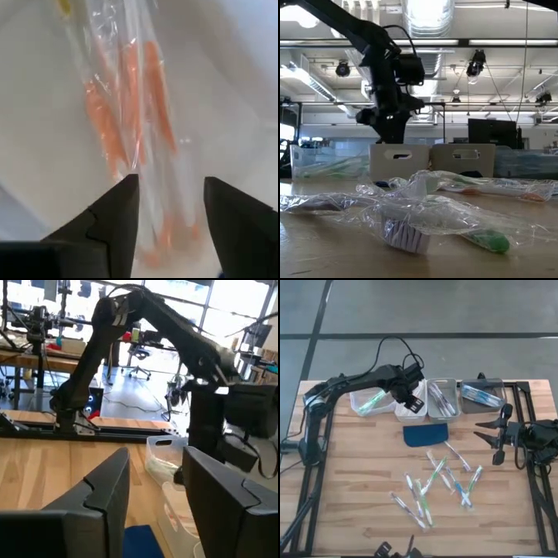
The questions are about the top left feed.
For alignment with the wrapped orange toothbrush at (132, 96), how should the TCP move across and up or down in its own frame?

You'd go 20 millimetres to the left and 24 millimetres up.

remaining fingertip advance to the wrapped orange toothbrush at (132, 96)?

The wrapped orange toothbrush at (132, 96) is 68 millimetres ahead.

